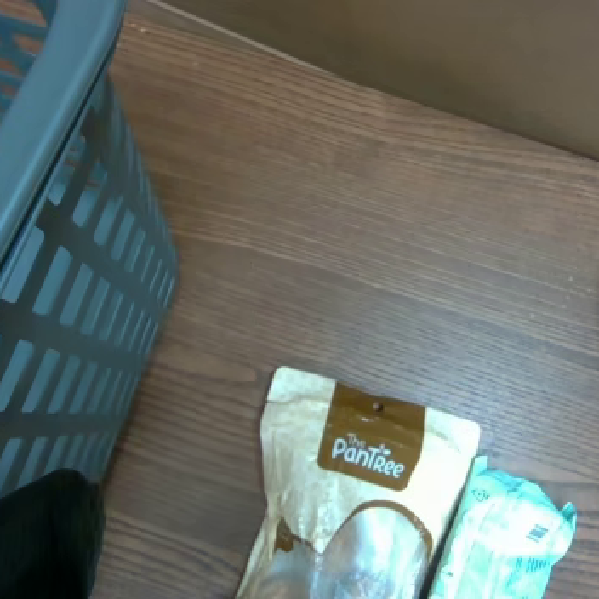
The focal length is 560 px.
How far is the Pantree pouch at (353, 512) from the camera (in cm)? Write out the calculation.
True size ≈ 12.3 cm
Edges: (265, 491), (442, 535)
Size in the image = √((442 − 265)² + (535 − 491)²) = 182 px
Depth = focal length × true size ÷ size in the image = 560 × 12.3 ÷ 182 = 37.8 cm
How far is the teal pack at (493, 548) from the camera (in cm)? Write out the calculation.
True size ≈ 7.3 cm
Edges: (450, 533), (549, 569)
Size in the image = √((549 − 450)² + (569 − 533)²) = 105 px
Depth = focal length × true size ÷ size in the image = 560 × 7.3 ÷ 105 = 38.9 cm
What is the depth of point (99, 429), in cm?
32.5
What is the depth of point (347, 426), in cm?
37.4
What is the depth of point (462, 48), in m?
0.401
